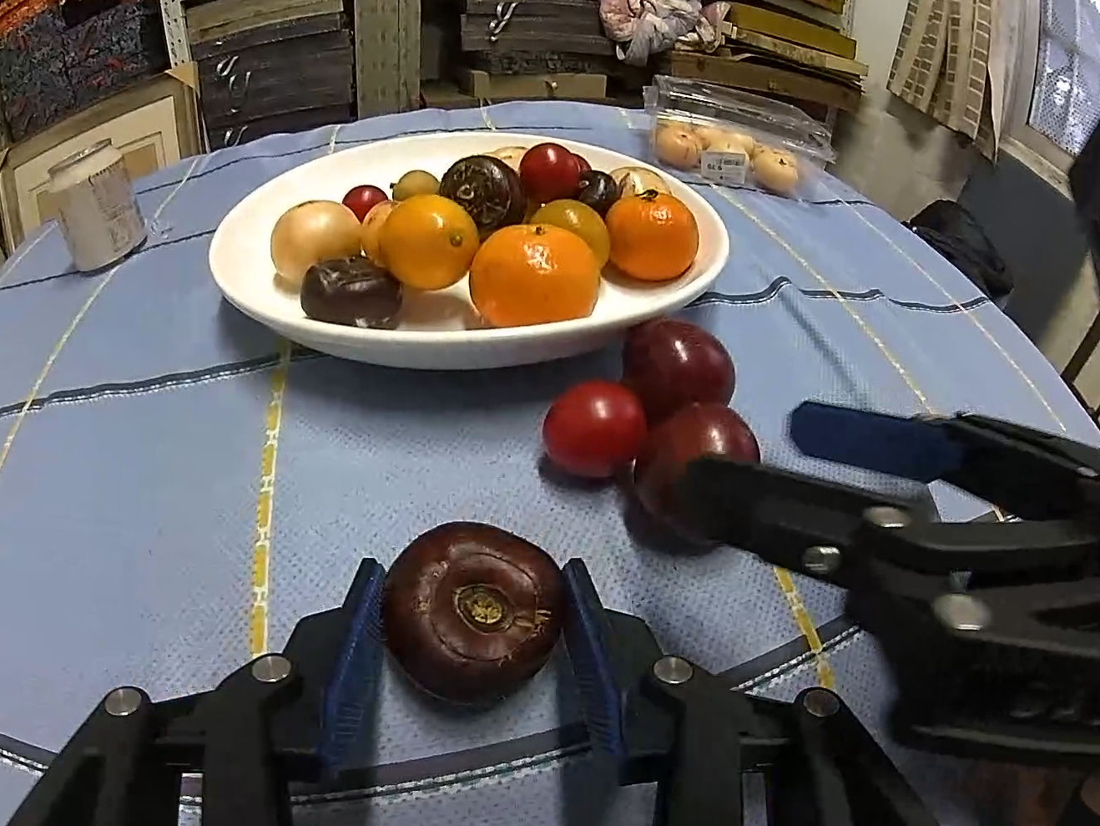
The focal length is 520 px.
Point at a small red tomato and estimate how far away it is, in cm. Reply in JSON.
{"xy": [594, 428], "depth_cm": 14.3}
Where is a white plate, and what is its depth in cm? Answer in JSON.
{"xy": [441, 334], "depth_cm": 15.0}
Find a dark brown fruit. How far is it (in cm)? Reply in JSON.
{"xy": [473, 598], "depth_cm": 10.8}
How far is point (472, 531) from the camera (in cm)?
11.8
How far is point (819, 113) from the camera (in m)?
1.084
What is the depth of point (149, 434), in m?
0.179
